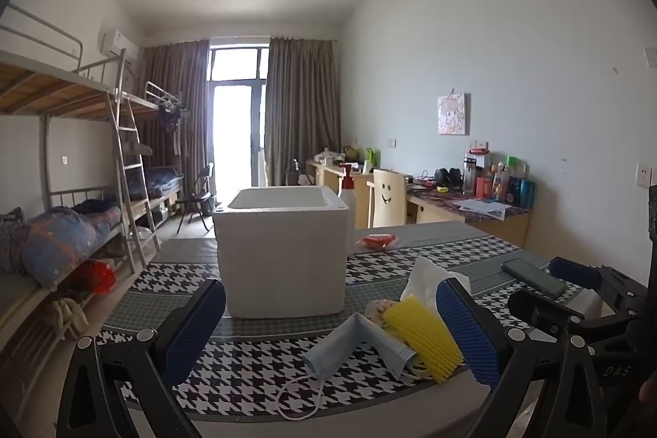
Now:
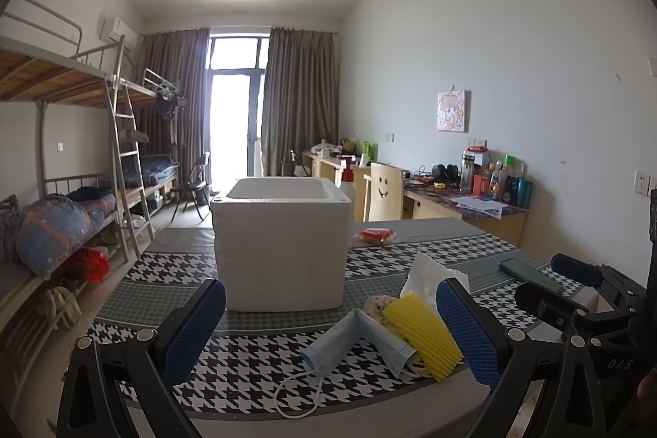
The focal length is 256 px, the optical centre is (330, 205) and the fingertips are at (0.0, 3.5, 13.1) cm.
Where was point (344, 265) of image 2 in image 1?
[345, 271]
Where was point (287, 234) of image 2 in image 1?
[288, 242]
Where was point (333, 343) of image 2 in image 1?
[334, 347]
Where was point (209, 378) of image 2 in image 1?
[214, 382]
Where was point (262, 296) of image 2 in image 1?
[265, 303]
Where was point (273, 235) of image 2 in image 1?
[274, 243]
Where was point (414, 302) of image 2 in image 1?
[414, 306]
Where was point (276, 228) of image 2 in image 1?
[277, 237]
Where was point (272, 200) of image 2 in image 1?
[273, 209]
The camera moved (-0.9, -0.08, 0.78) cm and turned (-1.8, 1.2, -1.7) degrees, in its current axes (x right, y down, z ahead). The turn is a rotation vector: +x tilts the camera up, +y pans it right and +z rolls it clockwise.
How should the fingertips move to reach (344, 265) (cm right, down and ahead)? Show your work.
Same point in image 1: (345, 271)
Lens distortion: small
With the camera's turn undone = (345, 271) rotated by (1.8, -1.2, 1.7) degrees = (338, 263)
Parallax in x = 338 - 344 = -6 px, too small to triangulate
Estimated depth ≈ 33.2 cm
Right of the camera ≈ 1.9 cm
Down from the camera ≈ 8.0 cm
From the fingertips = (right, down, depth) - fingertips = (1.9, 8.0, 33.2) - (0.0, 3.5, 13.1) = (1.9, 4.5, 20.1) cm
Between the fingers? no
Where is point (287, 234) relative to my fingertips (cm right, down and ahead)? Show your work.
Same point in image 1: (288, 242)
Lens distortion: small
With the camera's turn undone = (288, 242) rotated by (1.8, -1.2, 1.7) degrees = (282, 233)
Parallax in x = 282 - 287 = -5 px, too small to triangulate
Estimated depth ≈ 30.3 cm
Right of the camera = (x - centre x) * depth / focal length = (287 - 330) * 30.3 / 256 = -5.1 cm
Down from the camera = (y - centre y) * depth / focal length = (234 - 205) * 30.3 / 256 = 3.4 cm
From the fingertips = (right, down, depth) - fingertips = (-5.1, 3.4, 30.3) - (0.0, 3.5, 13.1) = (-5.1, -0.1, 17.2) cm
Between the fingers? no
